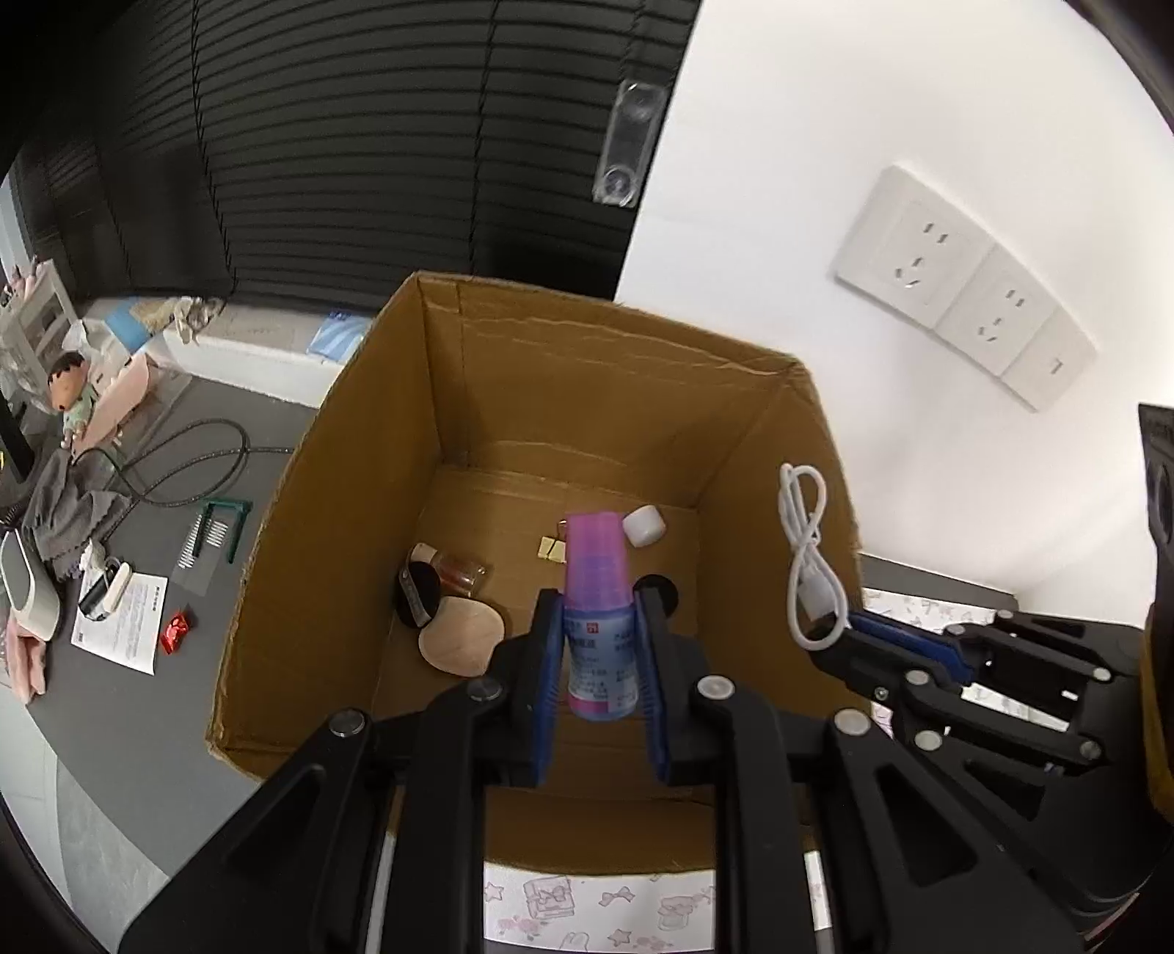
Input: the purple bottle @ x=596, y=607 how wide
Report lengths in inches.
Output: Looks like 0.7 in.
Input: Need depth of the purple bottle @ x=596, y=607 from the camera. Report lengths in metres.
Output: I'd estimate 0.103 m.
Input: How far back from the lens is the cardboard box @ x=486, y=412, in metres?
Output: The cardboard box @ x=486, y=412 sits about 0.351 m away.
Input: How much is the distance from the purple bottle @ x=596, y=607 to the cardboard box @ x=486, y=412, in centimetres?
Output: About 27.7 cm apart.
